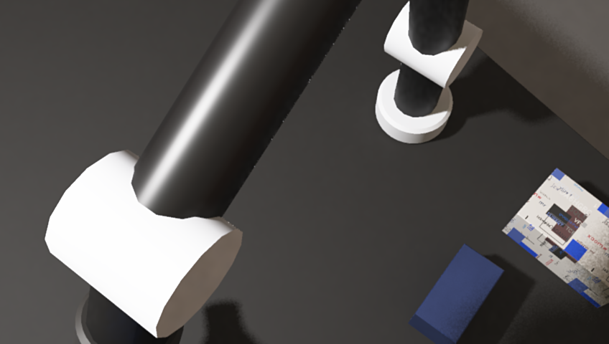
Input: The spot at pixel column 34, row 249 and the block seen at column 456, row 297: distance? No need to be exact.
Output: 18 inches
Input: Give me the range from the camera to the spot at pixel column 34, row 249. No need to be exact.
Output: 30 inches
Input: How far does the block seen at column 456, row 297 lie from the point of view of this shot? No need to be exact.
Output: 27 inches
